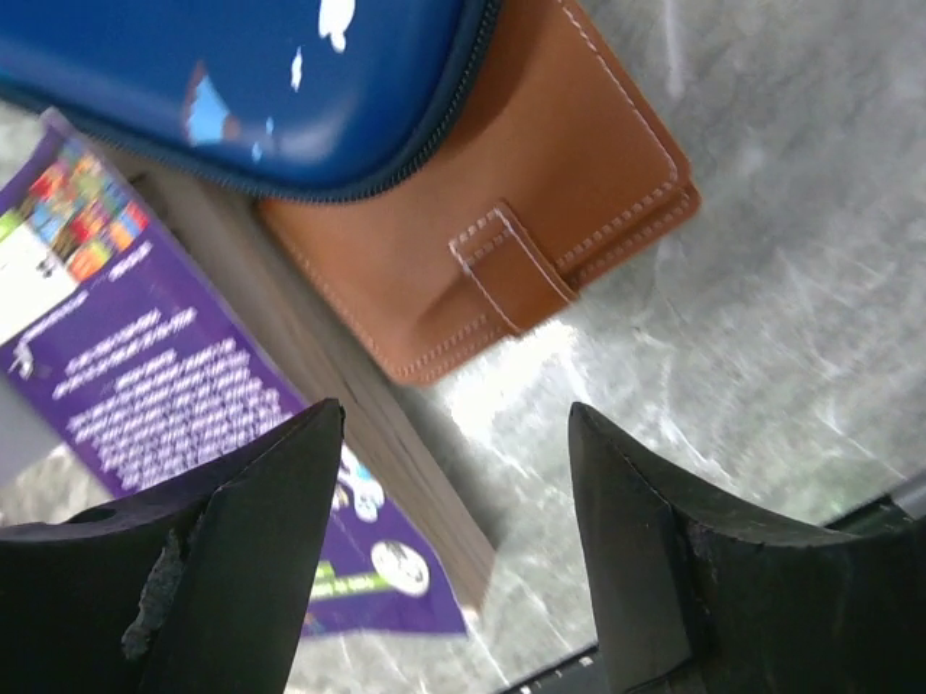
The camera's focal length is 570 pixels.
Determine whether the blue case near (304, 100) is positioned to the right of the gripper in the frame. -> no
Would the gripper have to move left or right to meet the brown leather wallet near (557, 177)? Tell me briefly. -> Confirmed: right.
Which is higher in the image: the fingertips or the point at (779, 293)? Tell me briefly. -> The point at (779, 293) is higher in the image.
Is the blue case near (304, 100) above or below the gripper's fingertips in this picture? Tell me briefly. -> In the picture, the blue case near (304, 100) is above the gripper's fingertips.
